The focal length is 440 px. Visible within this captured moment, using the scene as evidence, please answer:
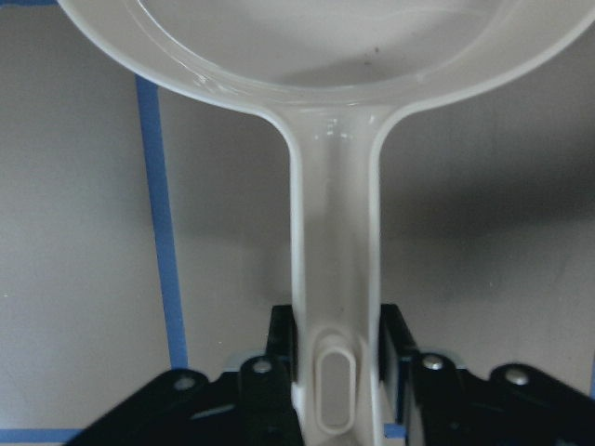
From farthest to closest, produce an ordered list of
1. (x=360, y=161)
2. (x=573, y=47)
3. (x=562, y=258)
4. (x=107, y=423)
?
1. (x=562, y=258)
2. (x=573, y=47)
3. (x=360, y=161)
4. (x=107, y=423)

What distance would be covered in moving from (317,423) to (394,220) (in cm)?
10.7

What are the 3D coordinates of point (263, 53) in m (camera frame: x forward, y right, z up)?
(0.197, -0.019, 0.076)

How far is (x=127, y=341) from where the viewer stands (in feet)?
0.783

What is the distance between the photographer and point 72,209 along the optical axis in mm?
222

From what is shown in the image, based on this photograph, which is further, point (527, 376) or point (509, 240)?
point (509, 240)

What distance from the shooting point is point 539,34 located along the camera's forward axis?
170mm

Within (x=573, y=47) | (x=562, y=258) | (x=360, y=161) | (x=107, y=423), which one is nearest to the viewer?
(x=107, y=423)

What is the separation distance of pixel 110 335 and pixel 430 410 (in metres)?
0.204

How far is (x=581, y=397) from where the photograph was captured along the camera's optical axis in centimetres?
9.5

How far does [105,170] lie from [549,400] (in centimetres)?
20.6

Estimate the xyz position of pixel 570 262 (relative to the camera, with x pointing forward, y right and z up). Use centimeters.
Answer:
(22.7, 13.9, -2.1)

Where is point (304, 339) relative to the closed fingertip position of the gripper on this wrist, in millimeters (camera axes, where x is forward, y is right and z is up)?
(-8, -12, -2)

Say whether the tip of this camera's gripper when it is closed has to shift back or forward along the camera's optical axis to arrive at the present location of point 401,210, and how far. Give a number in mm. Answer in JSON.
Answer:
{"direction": "forward", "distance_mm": 62}

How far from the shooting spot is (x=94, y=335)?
23.8cm

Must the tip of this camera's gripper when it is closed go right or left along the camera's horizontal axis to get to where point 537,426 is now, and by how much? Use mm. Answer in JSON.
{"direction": "right", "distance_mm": 40}

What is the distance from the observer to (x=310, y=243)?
0.516 feet

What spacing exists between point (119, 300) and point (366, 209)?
0.152m

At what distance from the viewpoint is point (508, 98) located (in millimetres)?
208

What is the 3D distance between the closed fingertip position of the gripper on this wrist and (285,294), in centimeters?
7.6

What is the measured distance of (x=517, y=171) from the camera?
21.6 cm

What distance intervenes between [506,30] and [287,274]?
15.3cm

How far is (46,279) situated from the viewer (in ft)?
0.756

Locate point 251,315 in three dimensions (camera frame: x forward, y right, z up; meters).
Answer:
(0.234, -0.029, -0.050)

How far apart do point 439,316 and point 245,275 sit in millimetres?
106

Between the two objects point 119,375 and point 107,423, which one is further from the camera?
point 119,375
